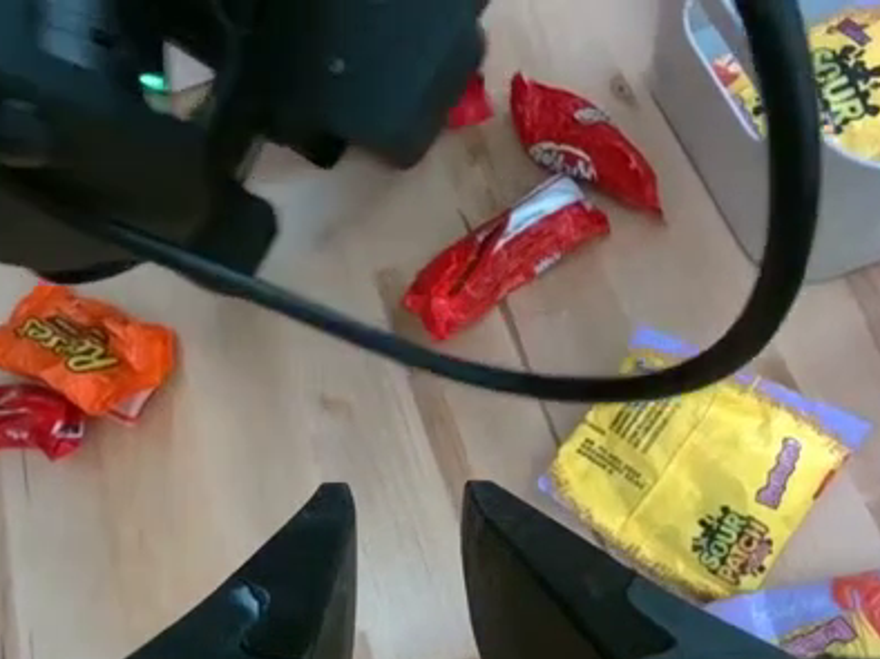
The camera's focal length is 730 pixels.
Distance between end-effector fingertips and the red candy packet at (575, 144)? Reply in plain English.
Around 22.3cm, I'd say.
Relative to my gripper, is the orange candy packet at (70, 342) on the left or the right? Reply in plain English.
It's left for the orange candy packet at (70, 342).
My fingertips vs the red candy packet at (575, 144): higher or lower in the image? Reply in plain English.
The fingertips are lower in the image.
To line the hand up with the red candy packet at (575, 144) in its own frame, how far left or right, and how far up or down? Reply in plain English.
It's 7.4cm right and 4.8cm up.
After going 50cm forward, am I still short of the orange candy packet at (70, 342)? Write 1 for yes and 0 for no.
0
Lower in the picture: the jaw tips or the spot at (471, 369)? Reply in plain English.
In the picture, the jaw tips appear lower than the spot at (471, 369).
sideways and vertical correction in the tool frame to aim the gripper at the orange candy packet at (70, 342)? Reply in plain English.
Shift 12.8cm left and 2.8cm down.
